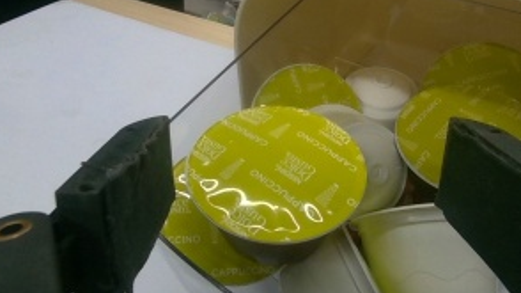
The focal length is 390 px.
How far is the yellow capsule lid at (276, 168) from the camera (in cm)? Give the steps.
True size ≈ 4.0 cm
Edges: (276, 107), (276, 244)
Apparent size = 244 − 107 = 137 px
Depth = focal length × true size ÷ apparent size = 390 × 4.0 ÷ 137 = 11.4 cm
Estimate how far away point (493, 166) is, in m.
0.077
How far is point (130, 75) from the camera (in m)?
0.428
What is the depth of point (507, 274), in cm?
7.4
